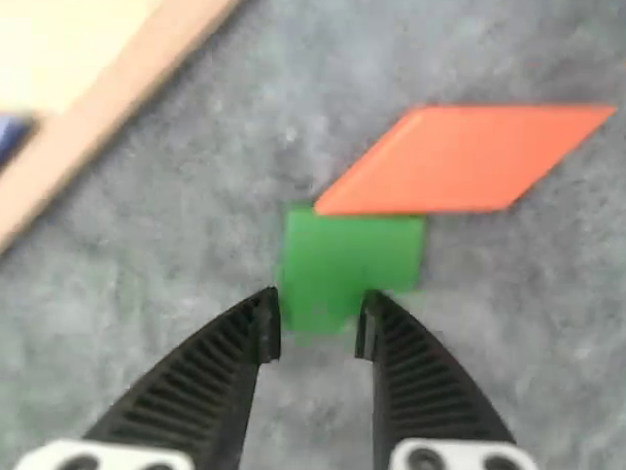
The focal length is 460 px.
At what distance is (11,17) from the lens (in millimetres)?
104

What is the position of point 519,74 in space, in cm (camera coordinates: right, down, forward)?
(5.2, -4.0, 11.6)

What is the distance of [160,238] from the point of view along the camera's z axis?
0.12 metres

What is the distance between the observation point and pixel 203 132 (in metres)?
0.12

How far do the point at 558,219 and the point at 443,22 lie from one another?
0.205 feet

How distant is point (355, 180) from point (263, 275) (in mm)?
38

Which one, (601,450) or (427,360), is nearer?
(427,360)

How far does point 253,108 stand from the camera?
4.54 inches

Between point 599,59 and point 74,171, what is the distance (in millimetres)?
133

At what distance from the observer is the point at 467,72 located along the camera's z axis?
115mm

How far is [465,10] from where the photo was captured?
0.364ft

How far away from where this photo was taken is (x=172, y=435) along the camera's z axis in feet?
0.26

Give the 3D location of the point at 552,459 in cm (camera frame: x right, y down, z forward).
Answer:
(8.2, 7.6, 15.8)

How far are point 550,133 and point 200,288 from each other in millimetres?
99

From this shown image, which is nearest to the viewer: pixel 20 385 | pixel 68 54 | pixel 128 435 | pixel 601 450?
pixel 128 435

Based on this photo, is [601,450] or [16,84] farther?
[601,450]

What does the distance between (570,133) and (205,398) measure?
104 mm

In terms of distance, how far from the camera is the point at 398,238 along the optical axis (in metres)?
0.12

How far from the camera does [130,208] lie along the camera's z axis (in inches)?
4.83

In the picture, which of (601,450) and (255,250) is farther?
(601,450)

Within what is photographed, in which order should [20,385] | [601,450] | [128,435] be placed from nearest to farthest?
[128,435]
[20,385]
[601,450]

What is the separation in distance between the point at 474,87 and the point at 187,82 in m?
0.07

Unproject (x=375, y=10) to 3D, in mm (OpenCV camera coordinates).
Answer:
(15, -53, 110)
